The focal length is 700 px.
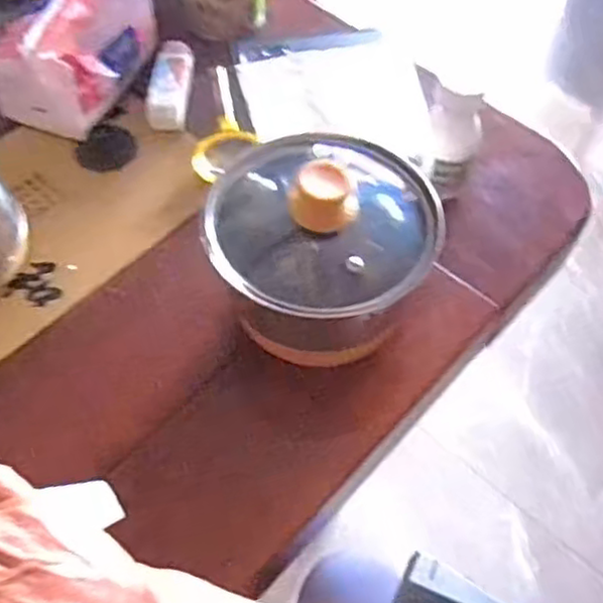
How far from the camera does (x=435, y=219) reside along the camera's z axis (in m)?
0.495

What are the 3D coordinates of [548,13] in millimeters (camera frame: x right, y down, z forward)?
(691, -799, 2024)

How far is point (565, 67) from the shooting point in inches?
80.70

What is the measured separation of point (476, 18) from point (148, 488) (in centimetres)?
199.4

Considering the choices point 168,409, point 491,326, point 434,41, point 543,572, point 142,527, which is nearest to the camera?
point 142,527

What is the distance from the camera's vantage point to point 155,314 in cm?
55.6

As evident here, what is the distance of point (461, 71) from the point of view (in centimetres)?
216.8

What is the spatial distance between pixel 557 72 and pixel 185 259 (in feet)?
5.959

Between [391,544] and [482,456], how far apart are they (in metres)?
0.227

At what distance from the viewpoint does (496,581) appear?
1126 mm

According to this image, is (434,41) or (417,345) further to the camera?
(434,41)

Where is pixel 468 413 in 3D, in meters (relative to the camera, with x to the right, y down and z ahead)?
(0.309, 0.209, 1.276)

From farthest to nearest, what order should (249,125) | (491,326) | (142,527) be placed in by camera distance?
(249,125)
(491,326)
(142,527)

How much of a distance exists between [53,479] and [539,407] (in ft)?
3.360

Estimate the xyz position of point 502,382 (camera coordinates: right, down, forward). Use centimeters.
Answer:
(38.0, 15.4, 130.3)

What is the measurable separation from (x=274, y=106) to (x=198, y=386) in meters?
0.291

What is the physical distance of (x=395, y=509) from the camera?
118.4cm

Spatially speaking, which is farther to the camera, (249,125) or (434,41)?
(434,41)

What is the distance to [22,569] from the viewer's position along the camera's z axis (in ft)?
1.053

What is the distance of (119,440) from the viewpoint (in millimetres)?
489

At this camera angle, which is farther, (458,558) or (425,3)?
(425,3)

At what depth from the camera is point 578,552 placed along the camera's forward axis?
44.40 inches

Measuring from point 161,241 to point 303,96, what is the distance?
0.657 ft
